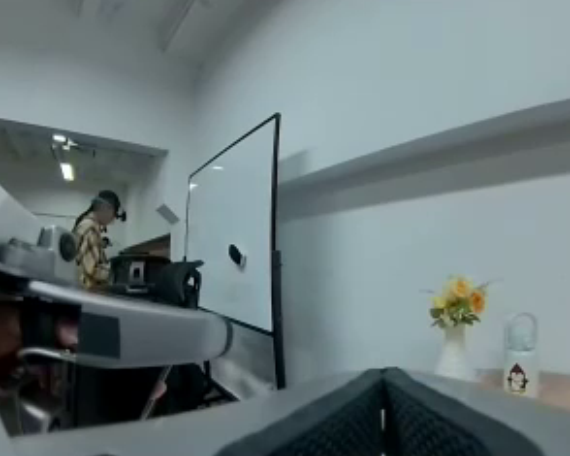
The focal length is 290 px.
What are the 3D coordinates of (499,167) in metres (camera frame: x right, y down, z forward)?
(0.583, -0.174, 0.656)

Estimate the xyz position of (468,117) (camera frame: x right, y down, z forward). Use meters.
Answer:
(0.451, -0.292, 0.618)

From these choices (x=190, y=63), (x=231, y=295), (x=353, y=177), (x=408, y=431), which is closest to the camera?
(x=408, y=431)

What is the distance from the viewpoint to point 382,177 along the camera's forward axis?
1.008m

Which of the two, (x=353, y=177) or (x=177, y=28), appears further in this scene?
(x=177, y=28)

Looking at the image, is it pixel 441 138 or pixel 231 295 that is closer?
pixel 441 138

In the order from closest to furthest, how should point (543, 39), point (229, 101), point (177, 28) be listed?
point (543, 39) < point (229, 101) < point (177, 28)

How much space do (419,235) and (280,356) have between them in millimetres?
635

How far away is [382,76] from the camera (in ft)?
2.850

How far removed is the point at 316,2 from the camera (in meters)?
1.232

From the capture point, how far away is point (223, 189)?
4.724ft

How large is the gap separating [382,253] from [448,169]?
0.375 m

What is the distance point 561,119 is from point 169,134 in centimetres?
260.4

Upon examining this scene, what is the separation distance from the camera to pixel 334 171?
110.1cm

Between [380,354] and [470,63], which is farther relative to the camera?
[380,354]

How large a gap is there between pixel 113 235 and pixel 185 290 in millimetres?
3802

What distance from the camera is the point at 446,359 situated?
1.794 ft

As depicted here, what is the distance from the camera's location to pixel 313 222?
1313 mm

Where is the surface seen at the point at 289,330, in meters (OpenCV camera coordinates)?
(0.008, 0.500, 1.424)

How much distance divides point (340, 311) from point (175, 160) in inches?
76.34

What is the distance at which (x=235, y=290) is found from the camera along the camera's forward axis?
127.4 centimetres

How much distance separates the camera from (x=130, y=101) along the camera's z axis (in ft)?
7.484

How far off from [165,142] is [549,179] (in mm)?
2584
